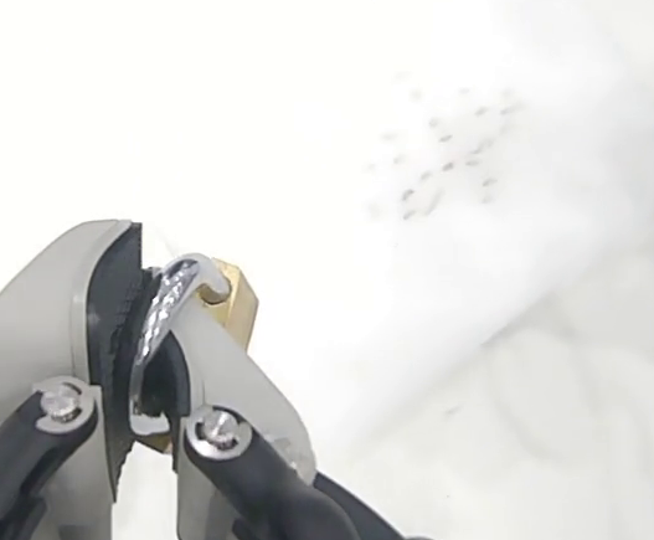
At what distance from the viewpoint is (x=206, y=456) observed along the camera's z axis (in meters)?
0.081

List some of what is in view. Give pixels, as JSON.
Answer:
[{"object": "lock", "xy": [240, 296]}]

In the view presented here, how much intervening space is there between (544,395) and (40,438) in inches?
10.55

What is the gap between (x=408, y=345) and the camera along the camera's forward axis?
27.8 centimetres

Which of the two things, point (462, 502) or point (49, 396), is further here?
point (462, 502)

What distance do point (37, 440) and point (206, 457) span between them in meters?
0.023

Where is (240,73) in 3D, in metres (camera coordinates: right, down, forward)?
(-0.041, -0.095, 0.287)

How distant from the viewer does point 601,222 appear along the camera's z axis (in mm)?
351

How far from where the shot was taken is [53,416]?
0.245 feet

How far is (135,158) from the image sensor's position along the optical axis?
0.250 metres

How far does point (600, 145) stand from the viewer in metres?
0.369

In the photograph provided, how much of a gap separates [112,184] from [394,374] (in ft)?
0.478

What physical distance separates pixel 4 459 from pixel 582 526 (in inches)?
11.08

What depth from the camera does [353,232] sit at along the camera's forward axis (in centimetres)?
28.3

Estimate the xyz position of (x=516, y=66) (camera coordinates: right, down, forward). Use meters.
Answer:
(0.101, -0.111, 0.364)

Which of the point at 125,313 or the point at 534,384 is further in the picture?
the point at 534,384

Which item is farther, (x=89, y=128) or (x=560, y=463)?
(x=560, y=463)

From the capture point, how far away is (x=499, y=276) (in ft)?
1.017
